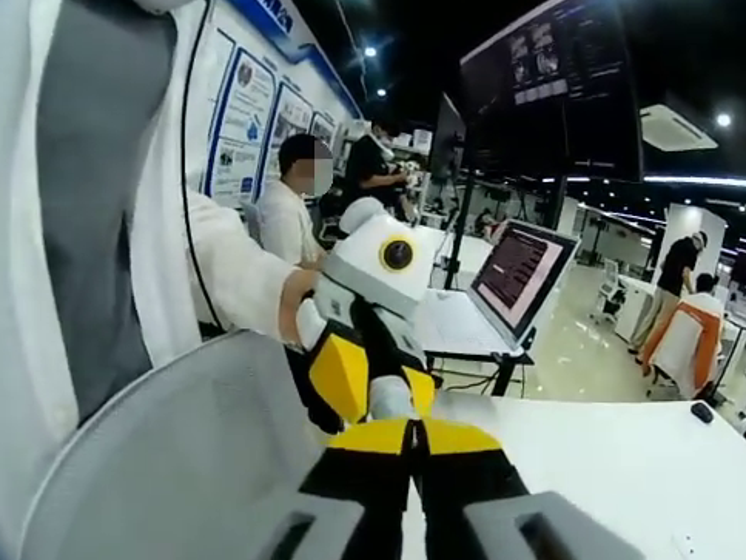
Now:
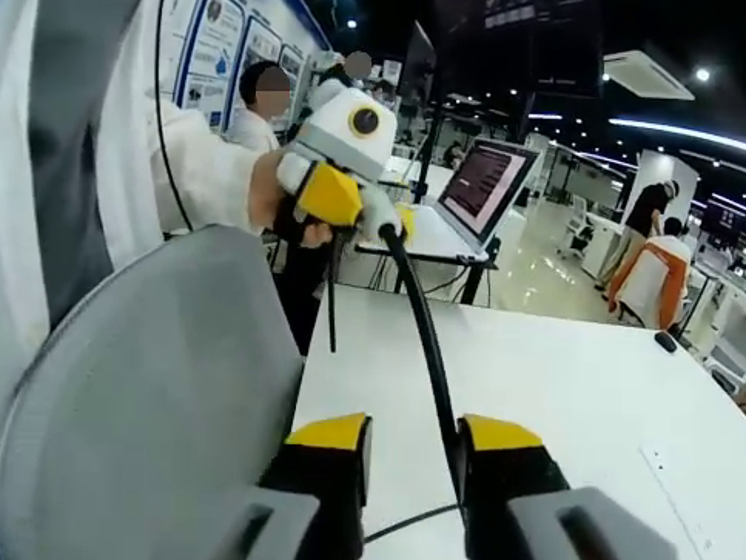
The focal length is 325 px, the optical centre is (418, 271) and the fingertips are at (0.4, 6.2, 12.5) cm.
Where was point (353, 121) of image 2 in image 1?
[384, 254]
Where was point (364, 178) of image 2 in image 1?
[395, 314]
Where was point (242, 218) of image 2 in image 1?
[273, 331]
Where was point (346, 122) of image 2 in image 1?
[376, 256]
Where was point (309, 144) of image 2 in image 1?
[335, 278]
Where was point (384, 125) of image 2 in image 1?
[418, 256]
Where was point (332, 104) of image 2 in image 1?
[361, 233]
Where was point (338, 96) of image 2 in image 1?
[367, 223]
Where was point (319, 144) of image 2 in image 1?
[346, 279]
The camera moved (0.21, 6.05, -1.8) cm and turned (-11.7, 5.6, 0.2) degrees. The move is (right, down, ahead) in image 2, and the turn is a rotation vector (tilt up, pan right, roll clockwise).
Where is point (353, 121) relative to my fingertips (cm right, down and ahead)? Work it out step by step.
Same point in image 1: (384, 254)
Lens distortion: too large to triangulate
Depth ≈ 23.6 cm
Right of the camera ≈ -5.2 cm
Down from the camera ≈ -12.0 cm
From the fingertips = (right, down, depth) - fingertips = (-5.2, -12.0, 23.6) - (0.4, 6.2, 12.5) = (-5.6, -18.2, 11.1) cm
If I closed now, would that point be between the fingertips? no
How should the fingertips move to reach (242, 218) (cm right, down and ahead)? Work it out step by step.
Same point in image 1: (273, 331)
Lens distortion: too large to triangulate
Depth ≈ 28.4 cm
Right of the camera ≈ -17.3 cm
Down from the camera ≈ -5.3 cm
From the fingertips = (right, down, depth) - fingertips = (-17.3, -5.3, 28.4) - (0.4, 6.2, 12.5) = (-17.7, -11.5, 15.9) cm
If I closed now, would that point be between the fingertips? no
